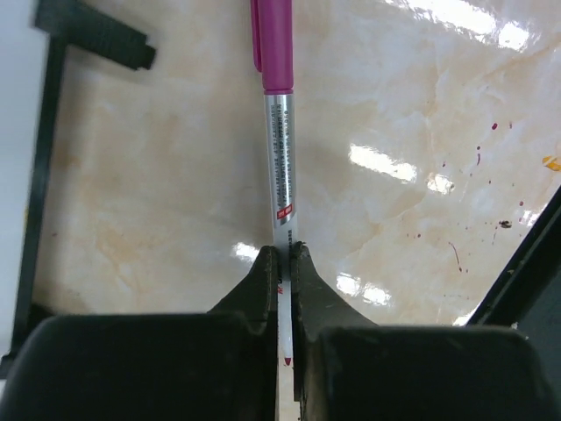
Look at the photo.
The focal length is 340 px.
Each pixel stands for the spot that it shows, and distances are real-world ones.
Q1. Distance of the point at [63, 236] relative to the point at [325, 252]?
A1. around 129 mm

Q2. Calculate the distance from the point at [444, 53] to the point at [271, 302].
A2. around 114 mm

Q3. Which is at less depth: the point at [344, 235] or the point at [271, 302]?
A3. the point at [271, 302]

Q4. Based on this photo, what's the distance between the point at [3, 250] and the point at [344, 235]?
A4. around 143 mm

